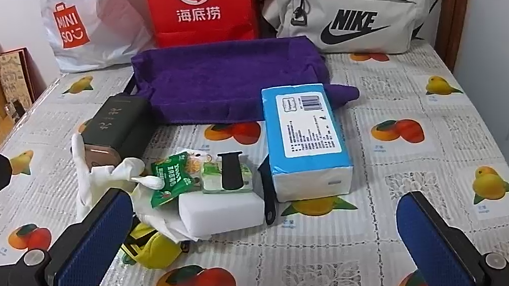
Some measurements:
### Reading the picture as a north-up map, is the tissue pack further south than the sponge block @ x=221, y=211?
no

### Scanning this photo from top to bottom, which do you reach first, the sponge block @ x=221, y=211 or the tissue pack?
the tissue pack

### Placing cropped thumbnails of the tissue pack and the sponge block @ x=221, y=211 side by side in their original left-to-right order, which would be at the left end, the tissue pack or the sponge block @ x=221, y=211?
the sponge block

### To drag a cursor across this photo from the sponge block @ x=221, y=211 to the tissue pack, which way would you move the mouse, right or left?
right

